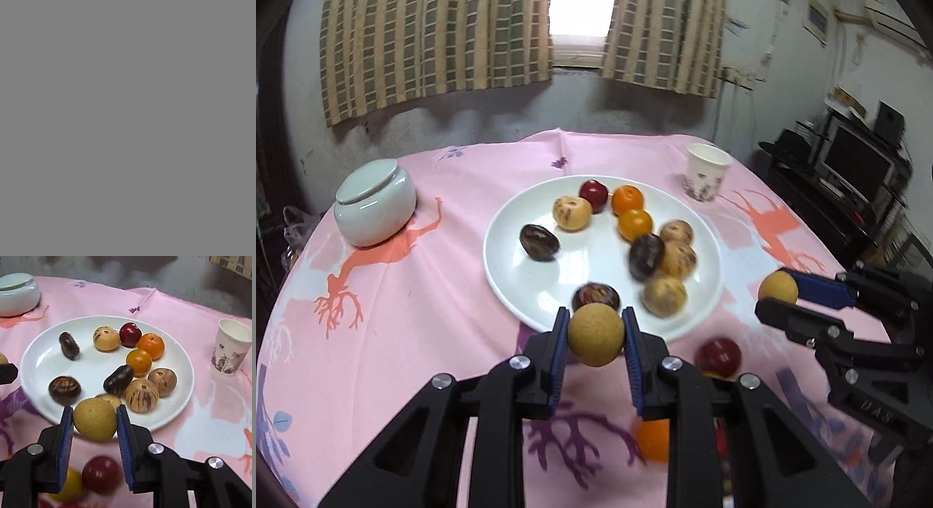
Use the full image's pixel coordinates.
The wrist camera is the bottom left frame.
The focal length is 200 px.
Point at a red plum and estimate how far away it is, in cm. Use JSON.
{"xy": [130, 334], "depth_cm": 33.8}
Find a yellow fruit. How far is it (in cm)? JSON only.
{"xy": [71, 484], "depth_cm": 15.5}
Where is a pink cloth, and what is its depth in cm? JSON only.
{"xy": [213, 428], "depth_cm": 22.2}
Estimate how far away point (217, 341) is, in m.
0.28
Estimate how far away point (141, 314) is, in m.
0.43
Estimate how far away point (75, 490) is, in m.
0.15
